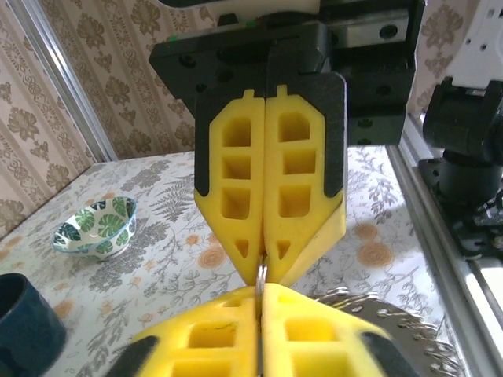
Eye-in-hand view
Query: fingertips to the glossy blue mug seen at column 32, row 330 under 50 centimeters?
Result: yes
